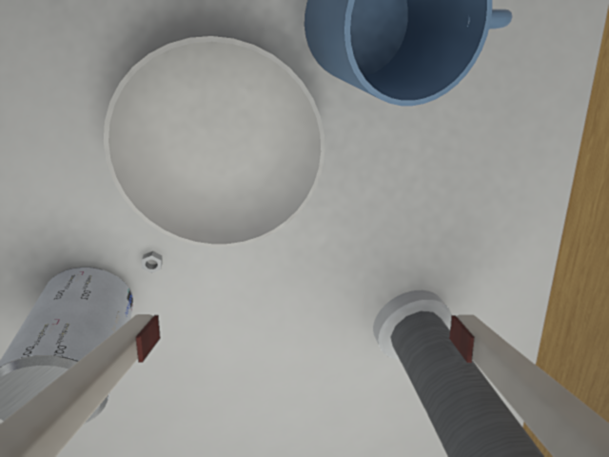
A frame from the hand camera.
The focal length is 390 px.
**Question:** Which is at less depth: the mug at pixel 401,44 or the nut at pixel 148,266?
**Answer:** the mug

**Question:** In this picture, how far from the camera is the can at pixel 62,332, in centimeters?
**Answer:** about 26.7 centimeters

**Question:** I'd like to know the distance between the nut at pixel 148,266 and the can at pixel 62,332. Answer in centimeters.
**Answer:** about 9.2 centimeters

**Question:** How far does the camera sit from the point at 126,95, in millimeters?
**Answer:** about 249 millimeters

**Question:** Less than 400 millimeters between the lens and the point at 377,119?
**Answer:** yep

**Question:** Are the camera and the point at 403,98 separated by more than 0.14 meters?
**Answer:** yep

